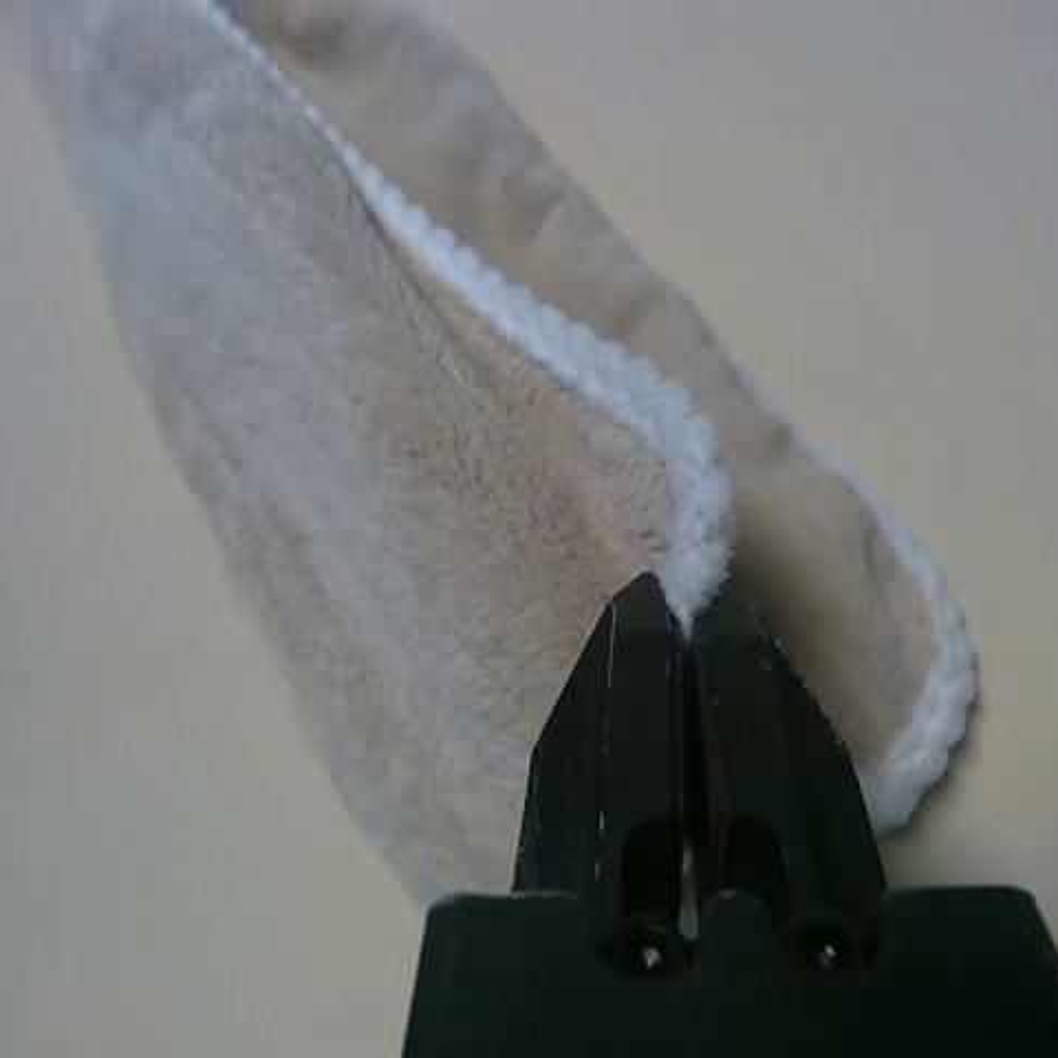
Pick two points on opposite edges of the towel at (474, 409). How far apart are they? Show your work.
Real size ≈ 13.2 cm
Edges: (216, 537), (688, 303)
Size in pixels = √((688 − 216)² + (537 − 303)²) = 527 px
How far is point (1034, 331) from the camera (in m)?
0.21
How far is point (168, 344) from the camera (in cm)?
21.7
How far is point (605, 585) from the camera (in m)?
0.15
